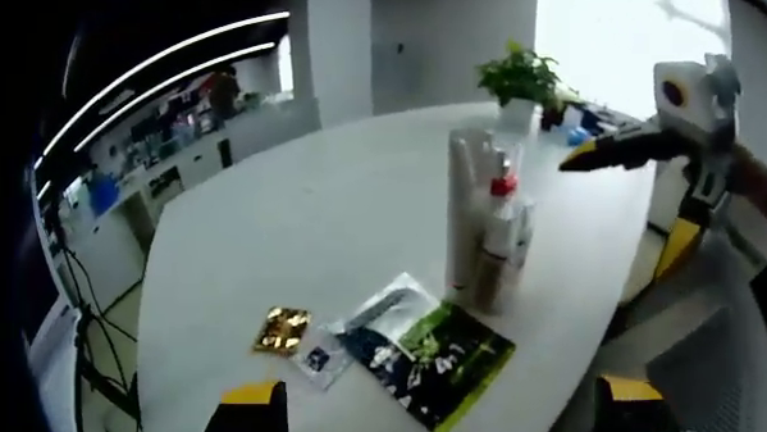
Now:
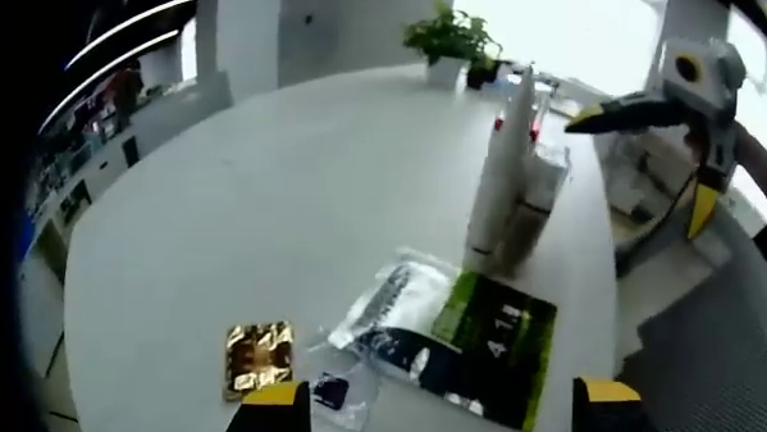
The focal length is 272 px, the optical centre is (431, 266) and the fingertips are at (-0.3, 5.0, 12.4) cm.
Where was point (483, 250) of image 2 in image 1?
[455, 286]
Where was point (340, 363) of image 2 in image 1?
[331, 344]
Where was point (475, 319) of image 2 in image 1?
[436, 339]
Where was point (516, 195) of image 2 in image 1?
[476, 241]
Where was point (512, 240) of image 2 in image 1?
[481, 281]
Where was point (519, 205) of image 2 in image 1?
[480, 251]
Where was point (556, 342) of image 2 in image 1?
[502, 374]
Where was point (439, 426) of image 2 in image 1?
[377, 407]
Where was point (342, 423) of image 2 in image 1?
[315, 380]
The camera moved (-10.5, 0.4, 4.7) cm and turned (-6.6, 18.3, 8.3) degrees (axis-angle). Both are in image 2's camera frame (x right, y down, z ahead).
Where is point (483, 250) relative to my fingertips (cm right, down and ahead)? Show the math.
Same point in image 1: (455, 286)
Lens distortion: small
Corrected for the turn = (455, 286) rotated by (6.6, -18.3, -8.3) degrees = (368, 257)
Disparity in x = 368 - 483 = -115 px
Pixels from centre = 368 - 431 = -63 px
Depth = (focal length × move right - pixels from centre × move ahead) / disparity = (272 × (-10.5) - (-63) × 4.7) / (-115) = (-2856 - (-296.1)) / (-115) = -2559.9 / (-115) = 22.3 cm
Right of the camera = (x - centre x) × depth / focal length = (483 - 431) × 22.3 / 272 = 4.3 cm
Down from the camera = (y - centre y) × depth / focal length = (250 - 266) × 22.3 / 272 = -1.3 cm
From the fingertips = (right, down, depth) - fingertips = (4.3, -1.3, 22.3) - (-0.3, 5.0, 12.4) = (4.6, -6.3, 9.9) cm
Between the fingers? no
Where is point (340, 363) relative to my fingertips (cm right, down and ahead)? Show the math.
Same point in image 1: (331, 344)
Lens distortion: small
Corrected for the turn = (331, 344) rotated by (6.6, -18.3, -8.3) degrees = (234, 344)
Disparity in x = 234 - 340 = -106 px
Pixels from centre = 234 - 431 = -197 px
Depth = (focal length × move right - pixels from centre × move ahead) / disparity = (272 × (-10.5) - (-197) × 4.7) / (-106) = (-2856 - (-925.9)) / (-106) = -1930.1 / (-106) = 18.2 cm
Right of the camera ≈ -6.6 cm
Down from the camera ≈ 7.1 cm
From the fingertips = (right, down, depth) - fingertips = (-6.6, 7.1, 18.2) - (-0.3, 5.0, 12.4) = (-6.3, 2.1, 5.8) cm
Between the fingers? no
